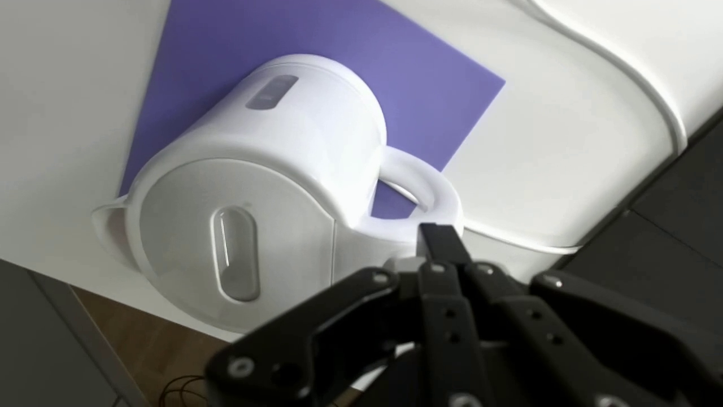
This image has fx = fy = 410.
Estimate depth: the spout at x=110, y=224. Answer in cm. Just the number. 21.5
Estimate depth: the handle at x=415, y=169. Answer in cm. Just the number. 31.2
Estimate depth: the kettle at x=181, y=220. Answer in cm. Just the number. 20.1
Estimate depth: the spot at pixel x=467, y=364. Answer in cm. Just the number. 7.9
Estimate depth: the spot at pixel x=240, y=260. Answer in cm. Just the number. 21.1
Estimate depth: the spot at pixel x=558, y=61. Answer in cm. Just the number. 31.7
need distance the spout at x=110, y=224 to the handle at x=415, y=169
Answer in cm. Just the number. 19.9
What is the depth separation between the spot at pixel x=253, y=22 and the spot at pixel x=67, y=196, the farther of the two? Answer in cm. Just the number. 9.5
